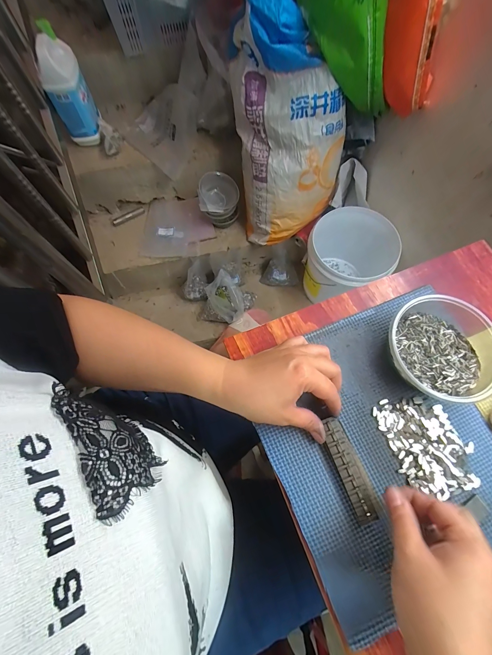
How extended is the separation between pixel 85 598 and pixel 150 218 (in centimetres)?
108.8

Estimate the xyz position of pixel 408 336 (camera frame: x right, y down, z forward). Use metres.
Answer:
(0.184, 0.010, 0.314)

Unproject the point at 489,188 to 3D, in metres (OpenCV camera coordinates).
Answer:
(0.493, -0.282, 0.562)

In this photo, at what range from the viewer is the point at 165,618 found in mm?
167

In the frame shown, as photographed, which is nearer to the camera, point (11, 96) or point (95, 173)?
point (11, 96)

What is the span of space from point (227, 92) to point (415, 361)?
2.941ft

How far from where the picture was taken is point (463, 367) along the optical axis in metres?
0.302

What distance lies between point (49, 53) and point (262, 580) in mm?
1244

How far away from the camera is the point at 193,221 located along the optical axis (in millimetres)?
994

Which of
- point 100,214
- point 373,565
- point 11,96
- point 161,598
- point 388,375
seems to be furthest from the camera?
point 100,214

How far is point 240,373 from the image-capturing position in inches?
10.48

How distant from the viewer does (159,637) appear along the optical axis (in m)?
0.158

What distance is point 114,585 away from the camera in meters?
0.157

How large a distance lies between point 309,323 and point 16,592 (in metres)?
0.321

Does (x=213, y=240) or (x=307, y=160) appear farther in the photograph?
(x=213, y=240)

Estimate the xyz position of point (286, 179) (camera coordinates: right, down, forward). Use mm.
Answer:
(116, -420, 789)

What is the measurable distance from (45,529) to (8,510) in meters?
0.022

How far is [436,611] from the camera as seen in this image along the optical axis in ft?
0.581

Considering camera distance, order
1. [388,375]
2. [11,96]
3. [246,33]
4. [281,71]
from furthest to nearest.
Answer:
[11,96] > [281,71] > [246,33] > [388,375]

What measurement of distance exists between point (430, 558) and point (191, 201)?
3.753ft

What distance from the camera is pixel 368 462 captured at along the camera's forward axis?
291mm

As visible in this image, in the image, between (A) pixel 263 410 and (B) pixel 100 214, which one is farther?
(B) pixel 100 214

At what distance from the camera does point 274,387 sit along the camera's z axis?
0.257 meters
